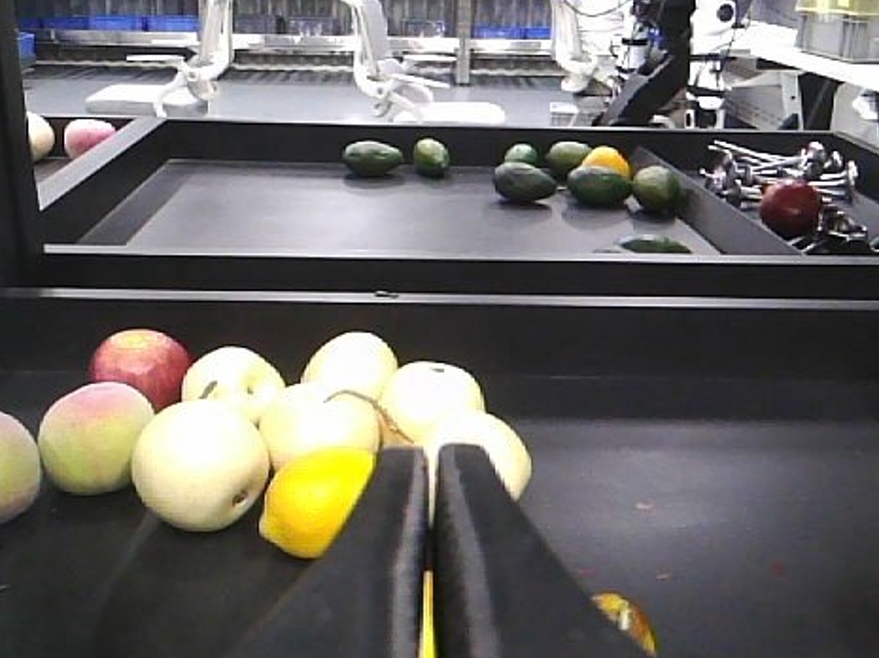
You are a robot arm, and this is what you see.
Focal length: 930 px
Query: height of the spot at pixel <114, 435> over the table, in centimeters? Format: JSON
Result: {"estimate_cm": 4.5}
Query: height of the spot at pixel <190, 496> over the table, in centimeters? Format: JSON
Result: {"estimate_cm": 3.8}
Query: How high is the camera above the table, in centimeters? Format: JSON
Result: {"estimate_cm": 37.2}
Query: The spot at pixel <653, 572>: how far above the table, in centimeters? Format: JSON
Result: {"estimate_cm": 0.0}
